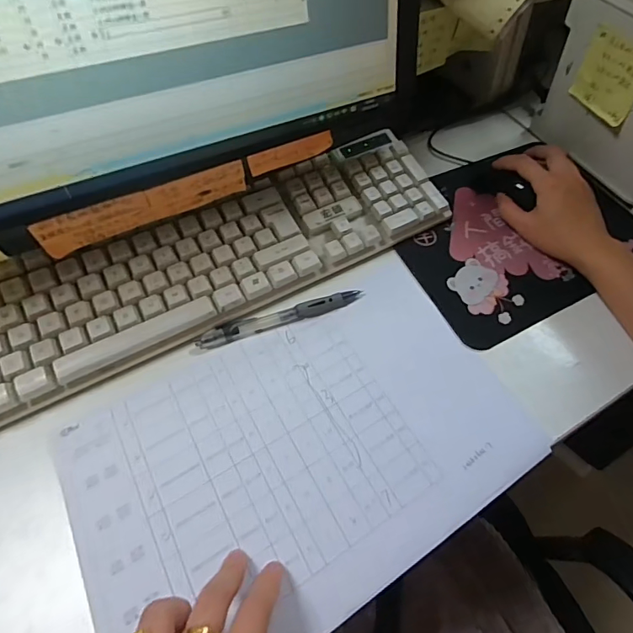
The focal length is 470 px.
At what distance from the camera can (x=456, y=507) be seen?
32.1cm

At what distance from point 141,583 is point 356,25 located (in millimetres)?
413

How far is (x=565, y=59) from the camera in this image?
0.439m

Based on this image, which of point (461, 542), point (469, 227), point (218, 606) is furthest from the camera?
point (461, 542)

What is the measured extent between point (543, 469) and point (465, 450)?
78.1 centimetres

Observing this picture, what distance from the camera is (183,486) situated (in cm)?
35.2

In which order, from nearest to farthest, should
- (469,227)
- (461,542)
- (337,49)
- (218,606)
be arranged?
(218,606)
(337,49)
(469,227)
(461,542)

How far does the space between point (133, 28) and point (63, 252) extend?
17.3 centimetres

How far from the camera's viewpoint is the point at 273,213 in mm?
437

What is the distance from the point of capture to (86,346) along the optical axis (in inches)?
15.38

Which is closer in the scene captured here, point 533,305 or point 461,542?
point 533,305

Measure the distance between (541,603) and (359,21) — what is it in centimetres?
60.0

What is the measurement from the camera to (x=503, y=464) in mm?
331

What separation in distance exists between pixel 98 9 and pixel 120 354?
23.4 centimetres

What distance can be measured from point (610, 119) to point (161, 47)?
413 millimetres

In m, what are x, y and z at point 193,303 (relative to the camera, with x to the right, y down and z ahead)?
(-0.094, -0.014, 0.404)

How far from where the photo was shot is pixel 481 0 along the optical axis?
41.3 cm

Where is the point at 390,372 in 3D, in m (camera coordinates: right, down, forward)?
(0.063, 0.043, 0.381)

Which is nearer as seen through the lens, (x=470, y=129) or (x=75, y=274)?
(x=75, y=274)

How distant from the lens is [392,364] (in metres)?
0.385

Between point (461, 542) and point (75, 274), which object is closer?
point (75, 274)

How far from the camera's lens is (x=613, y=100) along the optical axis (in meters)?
0.407

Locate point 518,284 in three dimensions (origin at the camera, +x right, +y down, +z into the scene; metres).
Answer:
(0.190, -0.030, 0.412)
